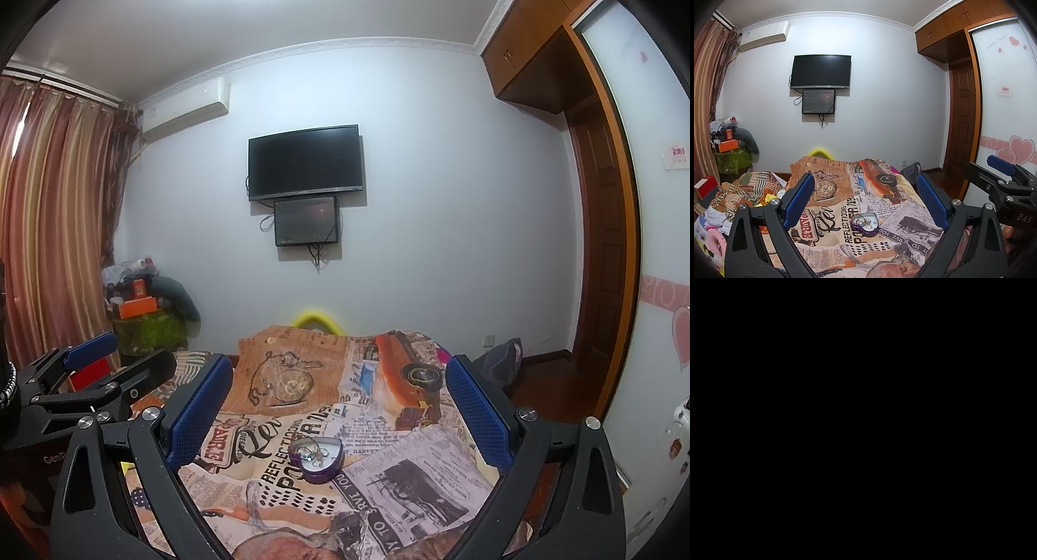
Next, the distance between the printed newspaper-and-car patterned cover at x=345, y=409 and the point at x=462, y=403.
[a] 15 centimetres [b] 29 centimetres [c] 7 centimetres [d] 59 centimetres

[d]

How far apart, point to point, are the point at x=187, y=156 and the point at x=452, y=267?
[a] 210 centimetres [b] 311 centimetres

[a]

Report the depth value at the point at x=392, y=262.
[a] 662 centimetres [b] 1333 centimetres [c] 163 centimetres [d] 329 centimetres

[c]

If you stretched a string from the point at x=176, y=236 straight to the point at x=392, y=262, how long would it be?
[a] 160 centimetres [b] 95 centimetres

[a]

Quick one: depth of the printed newspaper-and-car patterned cover at x=345, y=409?
[a] 97 centimetres [b] 63 centimetres [c] 26 centimetres [d] 41 centimetres

[b]

need distance the point at x=427, y=223 to the point at x=263, y=275
[a] 173 centimetres [b] 111 centimetres

[b]

